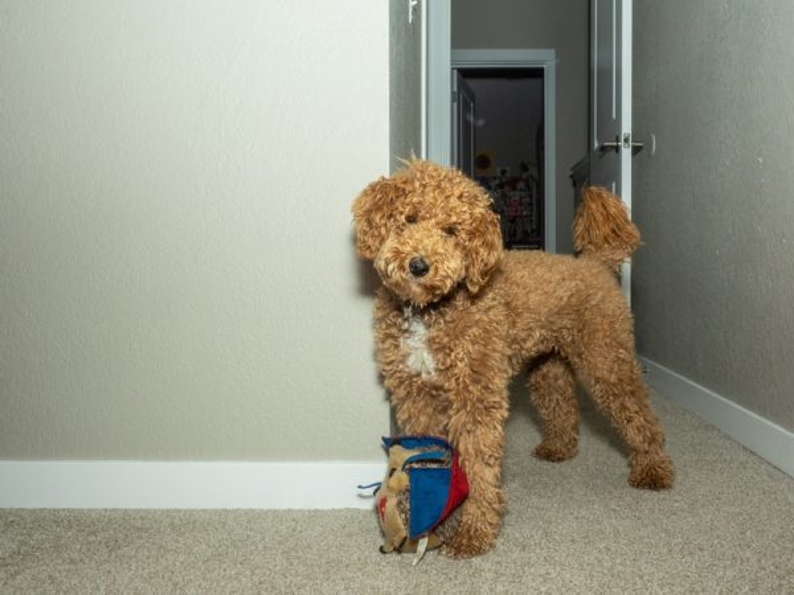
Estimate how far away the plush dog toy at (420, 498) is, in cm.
138.8
